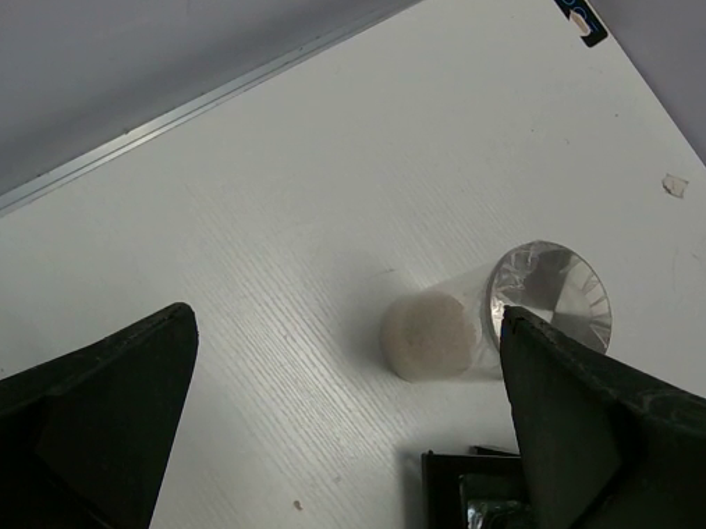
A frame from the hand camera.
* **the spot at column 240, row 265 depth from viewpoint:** 368 mm.
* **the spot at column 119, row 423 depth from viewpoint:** 105 mm.
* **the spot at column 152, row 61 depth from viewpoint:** 351 mm.
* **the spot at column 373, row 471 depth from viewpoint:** 366 mm.
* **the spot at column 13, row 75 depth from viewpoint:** 284 mm.
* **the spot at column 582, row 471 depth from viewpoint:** 91 mm.
